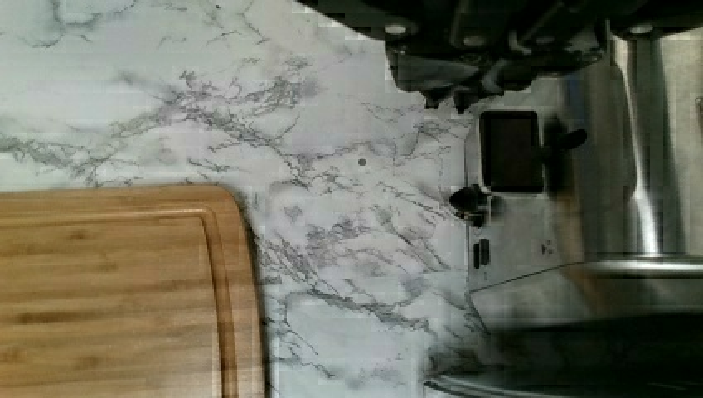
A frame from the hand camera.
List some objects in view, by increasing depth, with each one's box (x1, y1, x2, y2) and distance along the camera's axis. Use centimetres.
stainless steel appliance: [454, 30, 703, 330]; 21.6 cm
wooden cutting board: [0, 186, 264, 398]; 33.4 cm

